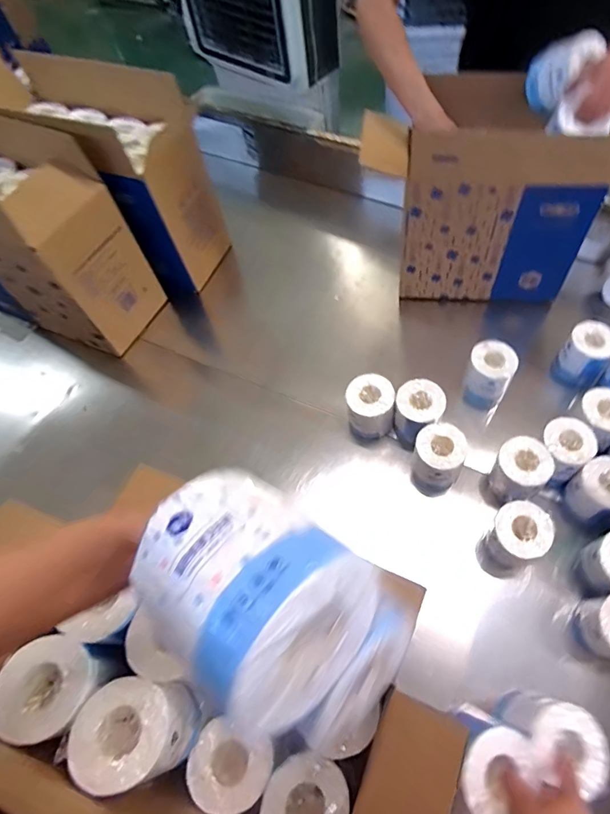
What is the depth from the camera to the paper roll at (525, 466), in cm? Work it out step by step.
Opposite edges: (521, 435), (521, 499)
Real size across the line of sight ≈ 12.4 cm
Size in the image = 499 - 435 = 64 px
Focal length ≈ 440 px
Depth = focal length · real size / size in the image = 440 · 12.4 / 64 = 85.2 cm
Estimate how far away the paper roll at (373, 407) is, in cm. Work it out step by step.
Opposite edges: (369, 373), (369, 442)
Real size across the line of sight ≈ 14.5 cm
Size in the image = 442 - 373 = 69 px
Depth = focal length · real size / size in the image = 440 · 14.5 / 69 = 92.5 cm
